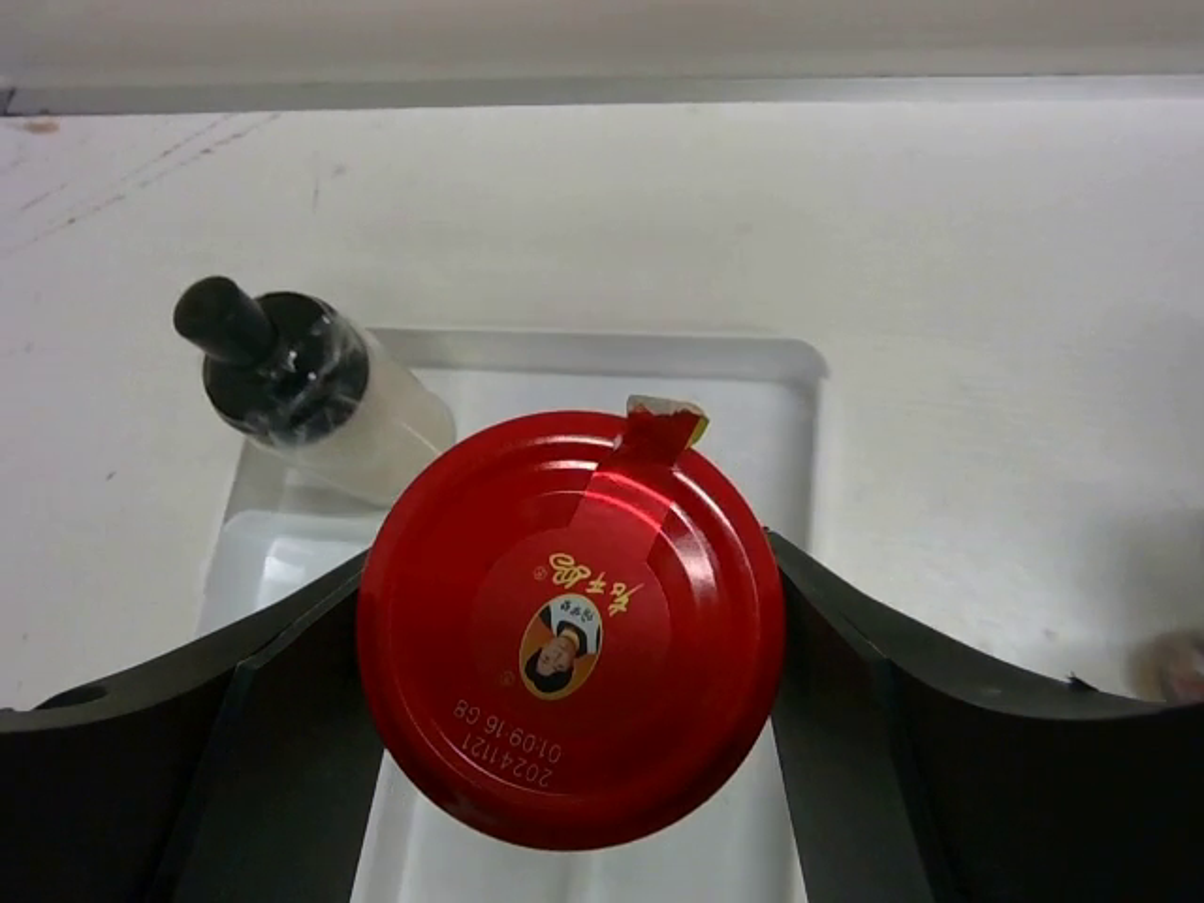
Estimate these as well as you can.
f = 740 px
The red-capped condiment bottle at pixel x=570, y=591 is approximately 6.4cm in width.
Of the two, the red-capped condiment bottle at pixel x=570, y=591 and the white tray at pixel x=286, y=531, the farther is the white tray.
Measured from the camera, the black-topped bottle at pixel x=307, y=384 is 26.7cm away.
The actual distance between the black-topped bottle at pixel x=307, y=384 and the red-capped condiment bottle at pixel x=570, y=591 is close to 19.2cm.
